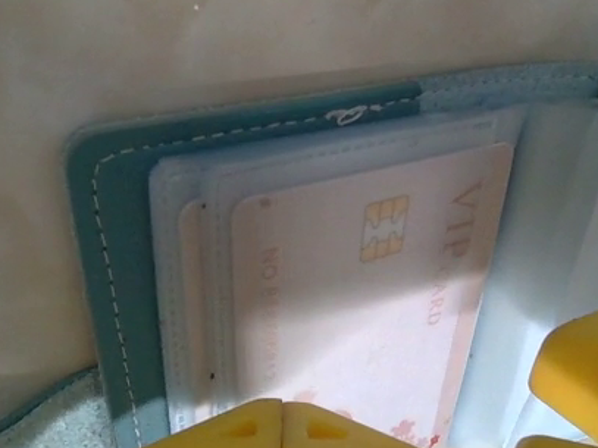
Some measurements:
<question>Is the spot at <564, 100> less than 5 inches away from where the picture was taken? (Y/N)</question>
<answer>Y</answer>
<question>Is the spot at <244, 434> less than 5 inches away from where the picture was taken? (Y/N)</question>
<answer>Y</answer>
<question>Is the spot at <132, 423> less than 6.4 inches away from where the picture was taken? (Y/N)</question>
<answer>Y</answer>
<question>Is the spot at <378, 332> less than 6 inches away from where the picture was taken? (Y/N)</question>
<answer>Y</answer>
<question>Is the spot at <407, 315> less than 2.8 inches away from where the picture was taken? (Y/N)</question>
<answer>N</answer>
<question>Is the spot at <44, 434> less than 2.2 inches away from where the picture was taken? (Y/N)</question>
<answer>N</answer>
